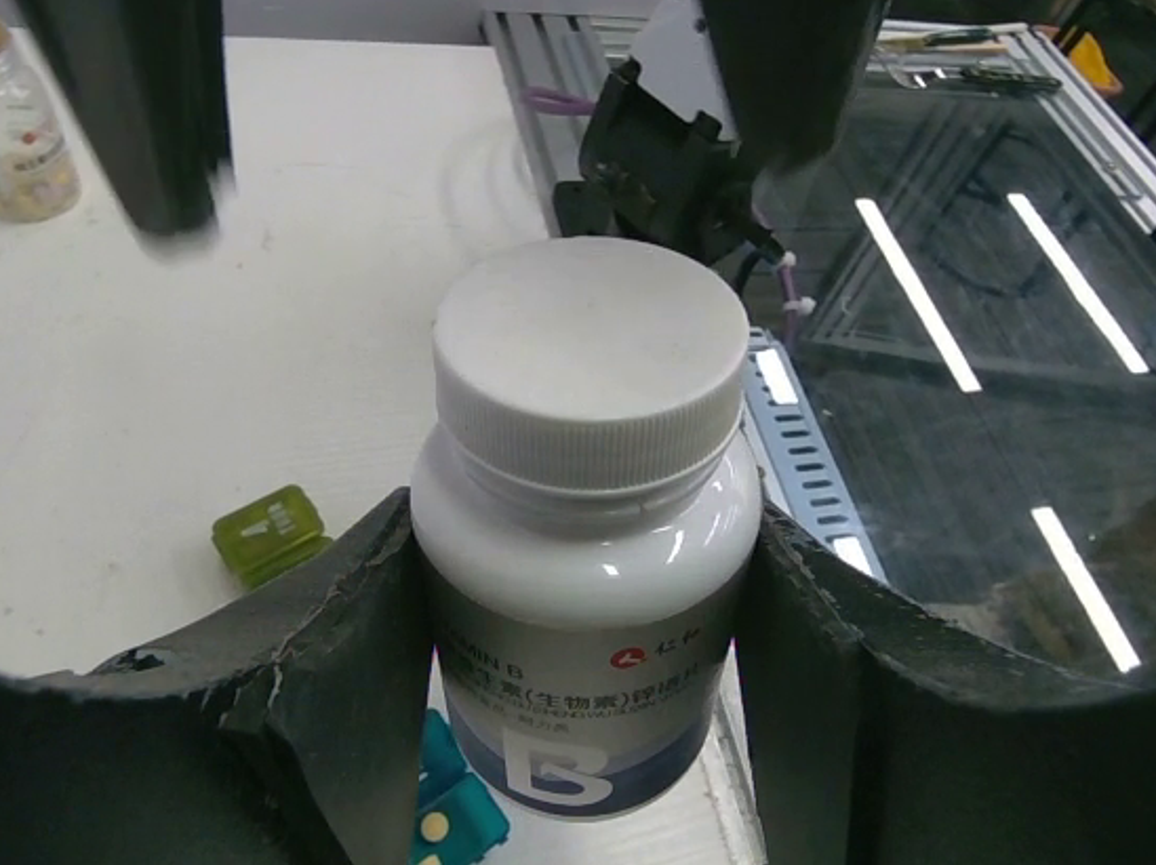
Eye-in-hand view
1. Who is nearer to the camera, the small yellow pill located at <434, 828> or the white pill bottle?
white pill bottle
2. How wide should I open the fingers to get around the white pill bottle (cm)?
4.6
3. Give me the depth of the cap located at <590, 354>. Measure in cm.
9.6
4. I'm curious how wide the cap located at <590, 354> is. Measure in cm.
3.5
